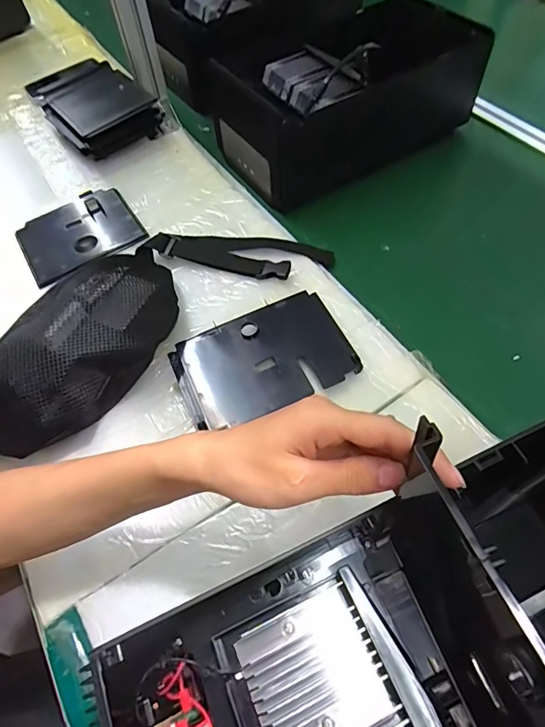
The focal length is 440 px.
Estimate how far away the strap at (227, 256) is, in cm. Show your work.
Opposite edges: (136, 252), (335, 260)
True span: about 25.6 cm
Span in the image = sqrt((335 - 136)^2 + (260 - 252)^2) = 199 px
Distance = focal length * true span / span in the image = 440 * 25.6 / 199 = 56.6 cm
